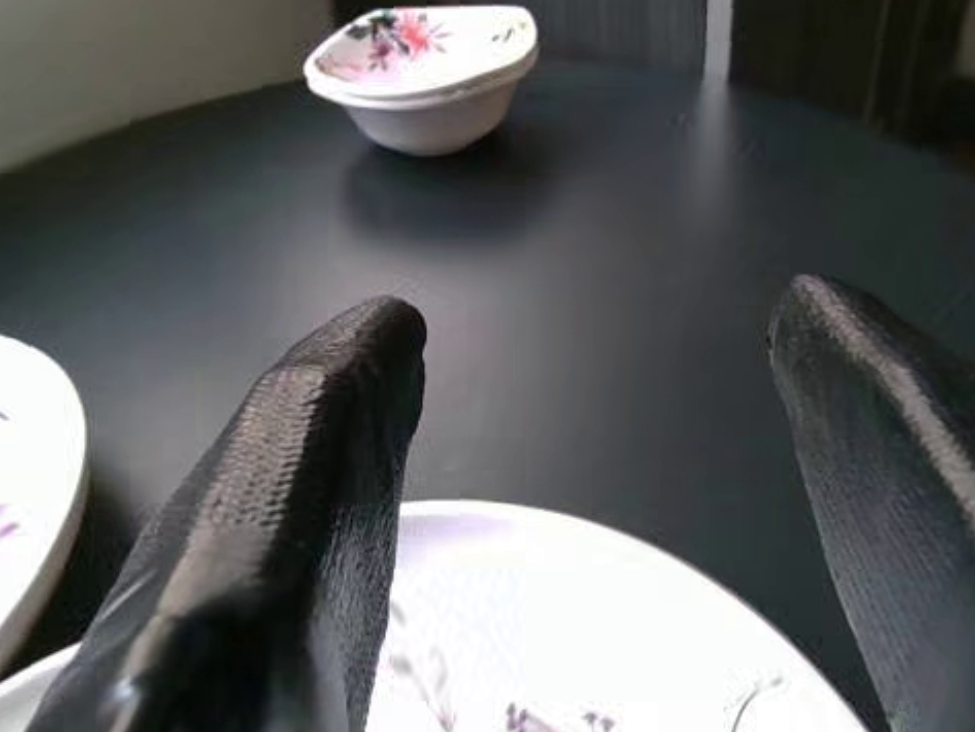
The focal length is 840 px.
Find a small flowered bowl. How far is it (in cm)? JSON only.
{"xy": [421, 64], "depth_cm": 53.7}
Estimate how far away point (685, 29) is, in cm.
59.5
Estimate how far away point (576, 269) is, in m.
0.368
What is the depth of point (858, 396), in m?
0.079
